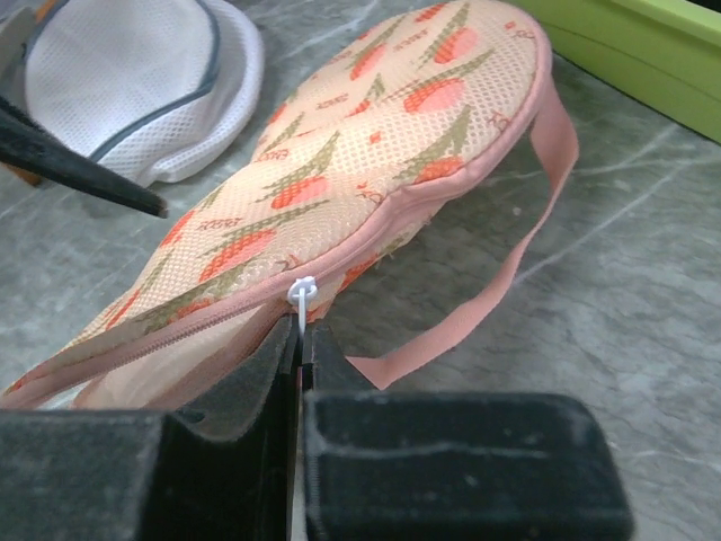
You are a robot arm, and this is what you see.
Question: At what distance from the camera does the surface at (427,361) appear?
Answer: 24.3 cm

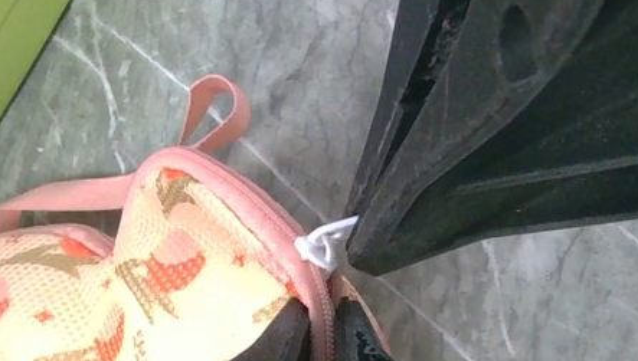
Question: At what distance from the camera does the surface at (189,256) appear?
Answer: 19.1 cm

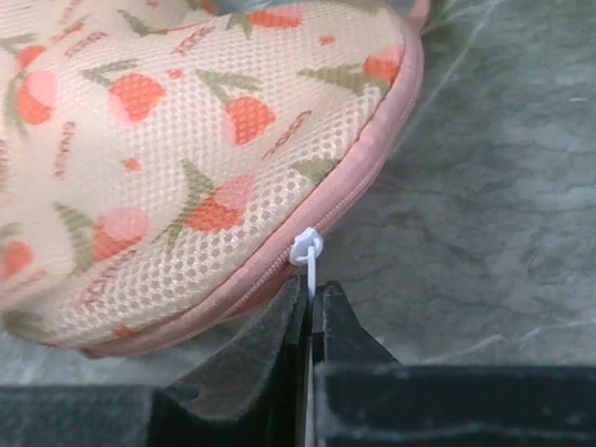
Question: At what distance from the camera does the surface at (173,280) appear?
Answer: 16.1 cm

